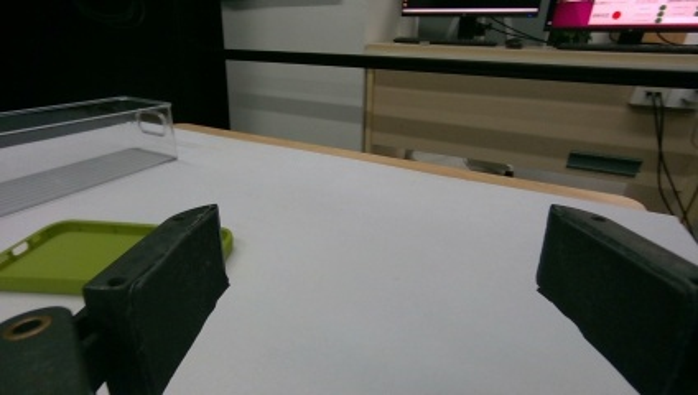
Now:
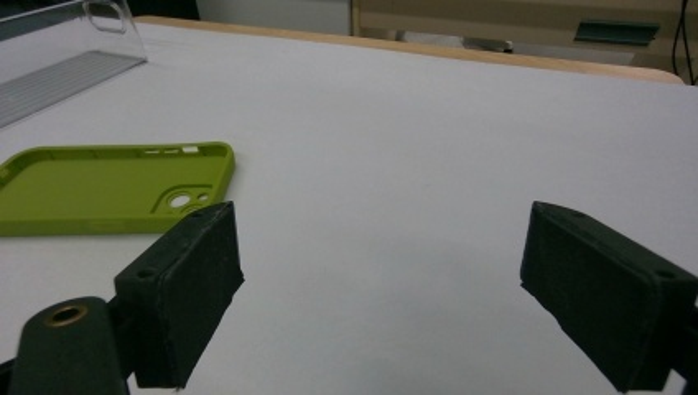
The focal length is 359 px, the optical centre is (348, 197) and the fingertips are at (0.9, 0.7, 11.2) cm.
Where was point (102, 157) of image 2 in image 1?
[121, 232]
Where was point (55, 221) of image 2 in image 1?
[68, 281]
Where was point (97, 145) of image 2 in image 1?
[119, 222]
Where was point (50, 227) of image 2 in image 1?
[62, 287]
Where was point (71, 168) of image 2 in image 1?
[93, 239]
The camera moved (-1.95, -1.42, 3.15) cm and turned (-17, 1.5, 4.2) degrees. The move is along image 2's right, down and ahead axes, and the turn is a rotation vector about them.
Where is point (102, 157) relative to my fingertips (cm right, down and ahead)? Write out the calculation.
In image 1: (121, 232)
Lens distortion: small, but there's too little parallax to triangulate reliably
Depth ≈ 25.5 cm
Right of the camera = (x - centre x) * depth / focal length = (102 - 348) * 25.5 / 359 = -17.5 cm
Down from the camera = (y - centre y) * depth / focal length = (157 - 197) * 25.5 / 359 = -2.8 cm
Offset = (right, down, depth) - fingertips = (-17.5, -2.8, 25.5) - (0.9, 0.7, 11.2) = (-18.4, -3.5, 14.3) cm
Between the fingers? no
